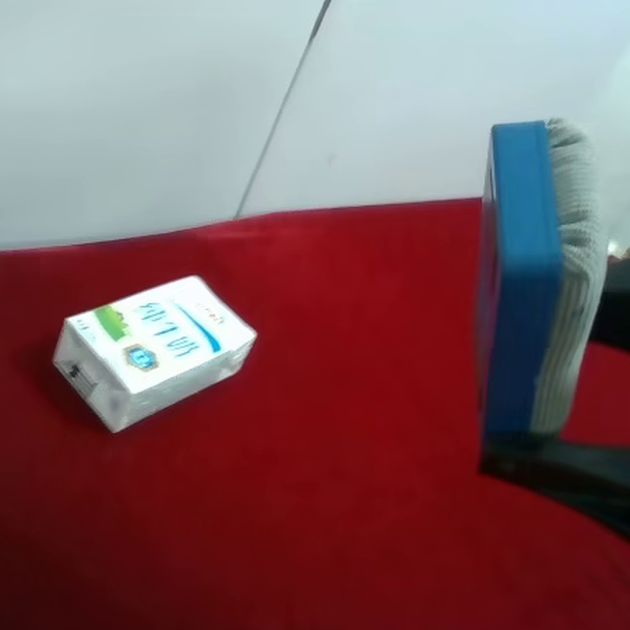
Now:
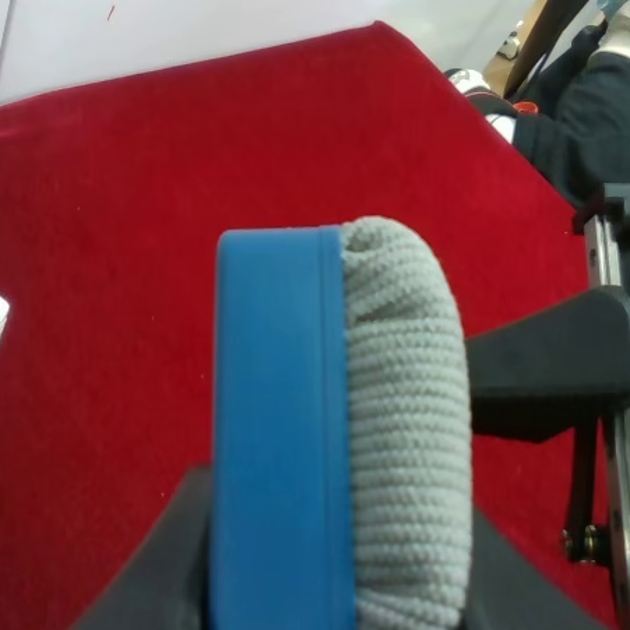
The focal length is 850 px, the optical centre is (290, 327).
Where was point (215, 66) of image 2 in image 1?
[400, 206]
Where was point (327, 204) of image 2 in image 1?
hidden
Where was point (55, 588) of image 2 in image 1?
[271, 538]
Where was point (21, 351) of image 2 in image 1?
[252, 377]
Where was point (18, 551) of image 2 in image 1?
[246, 507]
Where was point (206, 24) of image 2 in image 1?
[397, 173]
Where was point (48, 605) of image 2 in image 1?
[265, 548]
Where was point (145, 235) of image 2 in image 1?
[343, 315]
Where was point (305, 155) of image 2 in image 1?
[469, 276]
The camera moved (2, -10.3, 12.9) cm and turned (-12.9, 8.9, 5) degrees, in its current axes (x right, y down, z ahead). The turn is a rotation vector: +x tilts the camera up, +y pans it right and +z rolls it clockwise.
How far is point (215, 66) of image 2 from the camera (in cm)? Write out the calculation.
In image 1: (400, 206)
Lens distortion: small
With the camera's turn undone = (400, 206) rotated by (12.9, -8.9, -5) degrees = (249, -2)
Parallax in y = -2 - 66 = -68 px
Pixels from centre = -2 - 327 = -329 px
Depth = (focal length * move down - pixels from centre * move ahead) / parallax = (850 * (-10.3) - (-329) * 12.9) / (-68) = (-8755 - (-4244.1)) / (-68) = -4510.9 / (-68) = 66.3 cm
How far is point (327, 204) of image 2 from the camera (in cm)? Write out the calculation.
In image 1: hidden, so can't triangulate
Estimated depth: about 63.3 cm
